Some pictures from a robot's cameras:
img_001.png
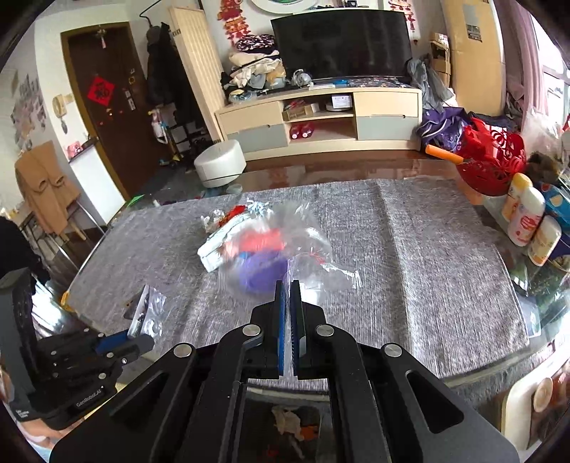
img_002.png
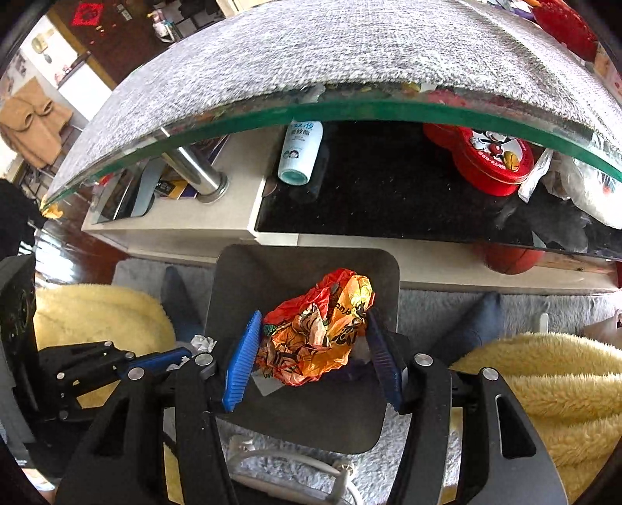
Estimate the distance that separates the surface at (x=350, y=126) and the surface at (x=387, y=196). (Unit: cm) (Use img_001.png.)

Looks like 142.5 centimetres.

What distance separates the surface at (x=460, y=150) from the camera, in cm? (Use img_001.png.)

Approximately 35.6 centimetres.

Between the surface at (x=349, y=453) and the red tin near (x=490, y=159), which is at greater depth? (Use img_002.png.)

That would be the red tin near (x=490, y=159).

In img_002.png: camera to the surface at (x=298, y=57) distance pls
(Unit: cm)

Estimated at 9.9 centimetres.

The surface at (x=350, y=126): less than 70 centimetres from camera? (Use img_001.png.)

no

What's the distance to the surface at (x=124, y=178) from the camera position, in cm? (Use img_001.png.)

About 165.4 centimetres from the camera.

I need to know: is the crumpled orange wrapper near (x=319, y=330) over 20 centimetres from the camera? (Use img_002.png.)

no

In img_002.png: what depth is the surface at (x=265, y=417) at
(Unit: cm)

I'd say 18.5 centimetres.

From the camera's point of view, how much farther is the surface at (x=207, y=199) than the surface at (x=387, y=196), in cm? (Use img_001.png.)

14.7 centimetres behind.

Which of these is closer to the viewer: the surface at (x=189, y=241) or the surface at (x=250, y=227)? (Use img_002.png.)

The surface at (x=250, y=227), I think.

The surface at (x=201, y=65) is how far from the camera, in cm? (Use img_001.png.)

Approximately 117.8 centimetres.

